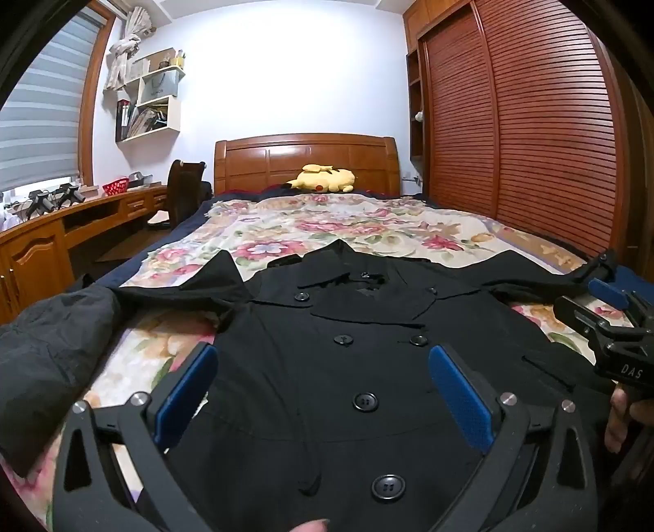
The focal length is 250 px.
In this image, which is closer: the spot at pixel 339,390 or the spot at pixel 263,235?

the spot at pixel 339,390

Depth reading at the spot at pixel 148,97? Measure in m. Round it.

1.27 m

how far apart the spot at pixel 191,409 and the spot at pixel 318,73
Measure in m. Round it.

2.31 m

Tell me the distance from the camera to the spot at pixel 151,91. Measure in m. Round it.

1.26 m

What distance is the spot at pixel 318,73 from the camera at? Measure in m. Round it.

1.62 m

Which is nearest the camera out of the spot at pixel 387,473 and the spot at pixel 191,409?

the spot at pixel 191,409

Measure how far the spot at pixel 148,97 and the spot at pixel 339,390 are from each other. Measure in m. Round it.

2.34 m

